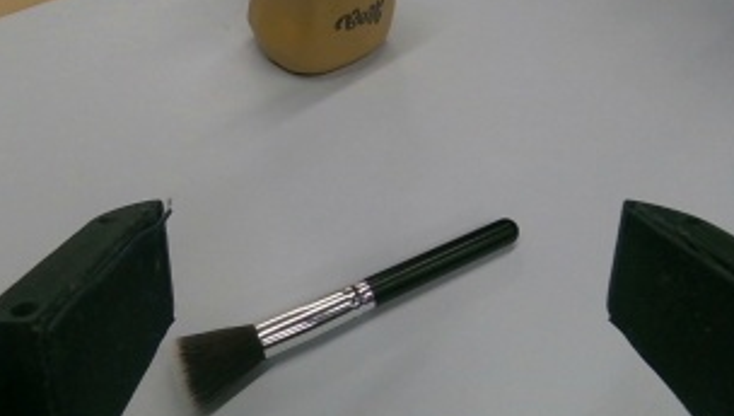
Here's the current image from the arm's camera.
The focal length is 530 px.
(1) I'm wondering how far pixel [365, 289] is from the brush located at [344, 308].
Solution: 0.011 meters.
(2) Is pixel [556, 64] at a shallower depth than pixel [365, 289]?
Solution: No.
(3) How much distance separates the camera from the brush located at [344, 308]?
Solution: 0.197 meters.
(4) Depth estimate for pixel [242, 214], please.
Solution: 0.232 meters.
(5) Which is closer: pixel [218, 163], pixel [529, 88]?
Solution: Pixel [218, 163].
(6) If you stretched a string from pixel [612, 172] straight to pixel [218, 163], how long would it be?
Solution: 0.193 meters.
